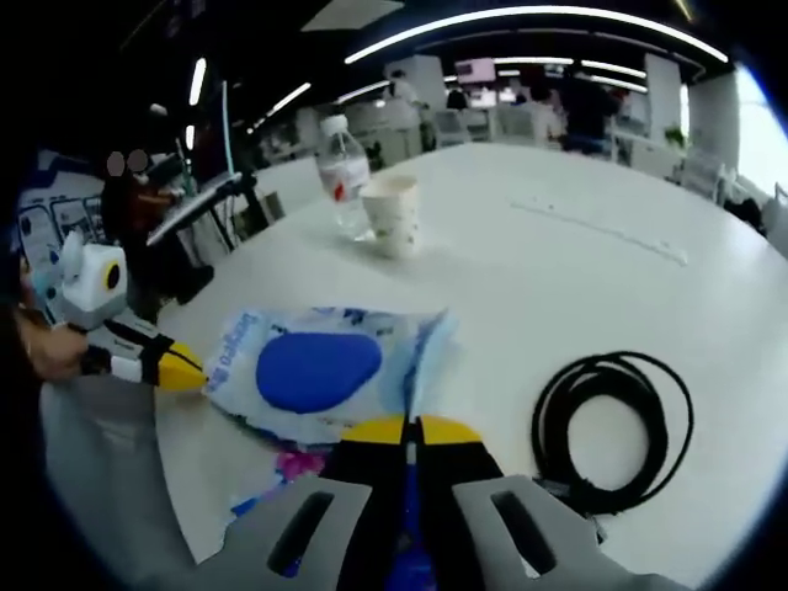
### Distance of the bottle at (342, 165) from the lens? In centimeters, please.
28.4 centimeters from the camera.

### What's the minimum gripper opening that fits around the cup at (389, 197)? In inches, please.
It measures about 2.1 inches.

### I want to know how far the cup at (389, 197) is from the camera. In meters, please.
It's about 0.248 meters away.

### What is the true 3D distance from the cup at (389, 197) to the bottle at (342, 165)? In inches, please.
They're about 3.7 inches apart.

